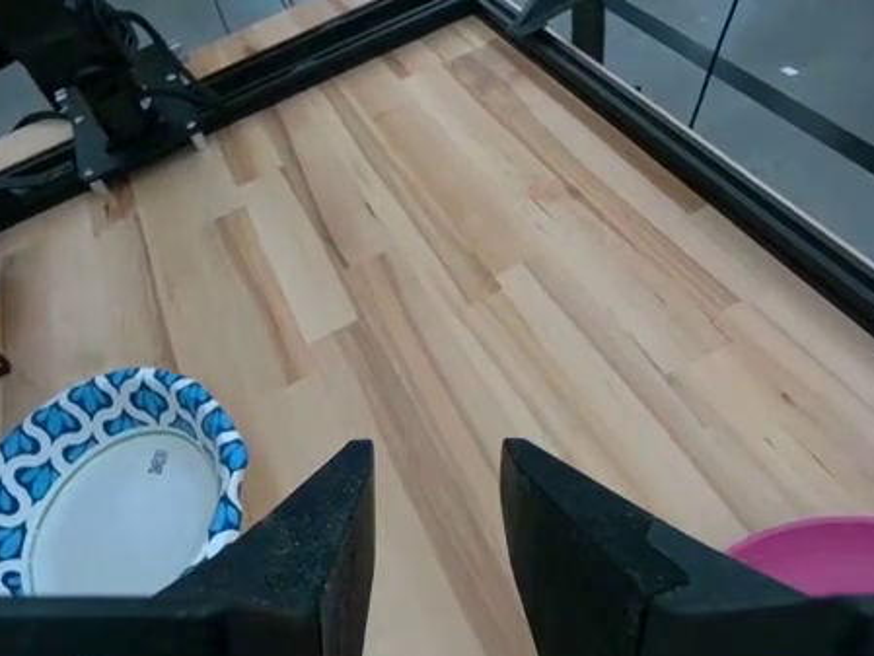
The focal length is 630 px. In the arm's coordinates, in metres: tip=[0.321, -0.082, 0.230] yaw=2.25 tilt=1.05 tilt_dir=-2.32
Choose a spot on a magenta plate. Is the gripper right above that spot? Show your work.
Magenta plate: pixel (849, 553)
Where the gripper would land: below the image
Offset right in the image: about 0.151 m
Offset up in the image: about 0.053 m
Image right, in the arm's axes = (cos(yaw), sin(yaw)) = (cos(2.25), sin(2.25)) = (-0.628, 0.778)
Image up, in the arm's axes = (-sin(yaw), cos(yaw)) = (-0.778, -0.628)
Move = offset right * image right + offset up * image up = 0.151 * (-0.628, 0.778) + 0.053 * (-0.778, -0.628) = (-0.136, 0.084) m
Target = tip + move = (0.321, -0.082) + (-0.136, 0.084) = (0.185, 0.002) m
Length of the move = sqrt((-0.136)^2 + 0.084^2) = 0.160 m
Lined up (within 0.02 m)? 0.160 >= 0.02, so no
